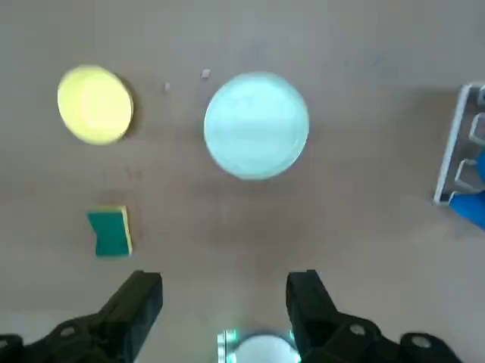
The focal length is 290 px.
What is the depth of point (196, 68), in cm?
50.1
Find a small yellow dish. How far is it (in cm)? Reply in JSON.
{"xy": [95, 102], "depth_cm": 51.1}
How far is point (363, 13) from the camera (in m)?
0.473
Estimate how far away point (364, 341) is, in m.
0.086
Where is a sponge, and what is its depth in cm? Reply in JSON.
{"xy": [108, 221], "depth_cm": 56.5}
